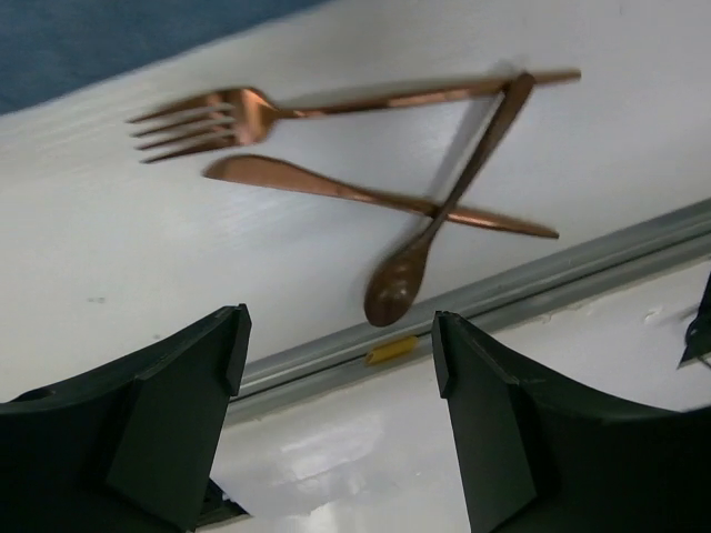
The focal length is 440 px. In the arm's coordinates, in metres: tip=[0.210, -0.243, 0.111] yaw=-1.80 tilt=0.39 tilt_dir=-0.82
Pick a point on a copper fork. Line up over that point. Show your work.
Copper fork: at (230, 117)
Going straight down, the gripper lands at: (303, 203)
Offset right in the image ~ -0.032 m
Offset up in the image ~ 0.047 m
Image right, in the arm's axes = (cos(yaw), sin(yaw)) = (cos(-1.80), sin(-1.80)) = (-0.227, -0.974)
Image up, in the arm's axes = (-sin(yaw), cos(yaw)) = (0.974, -0.227)
Move = offset right * image right + offset up * image up = -0.032 * (-0.227, -0.974) + 0.047 * (0.974, -0.227) = (0.053, 0.020) m
New position = tip + move = (0.210, -0.243) + (0.053, 0.020) = (0.263, -0.223) m
Length of the move = sqrt(0.053**2 + 0.020**2) = 0.057 m
Already lined up (within 0.02 m)? 0.057 >= 0.02, so no
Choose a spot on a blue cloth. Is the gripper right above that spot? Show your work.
Blue cloth: at (60, 44)
Going straight down, the gripper lands at: (303, 203)
Offset right in the image ~ -0.090 m
Offset up in the image ~ 0.079 m
Image right, in the arm's axes = (cos(yaw), sin(yaw)) = (cos(-1.80), sin(-1.80)) = (-0.227, -0.974)
Image up, in the arm's axes = (-sin(yaw), cos(yaw)) = (0.974, -0.227)
Move = offset right * image right + offset up * image up = -0.090 * (-0.227, -0.974) + 0.079 * (0.974, -0.227) = (0.097, 0.070) m
New position = tip + move = (0.210, -0.243) + (0.097, 0.070) = (0.307, -0.173) m
Length of the move = sqrt(0.097**2 + 0.070**2) = 0.120 m
Lined up (within 0.02 m)? 0.120 >= 0.02, so no
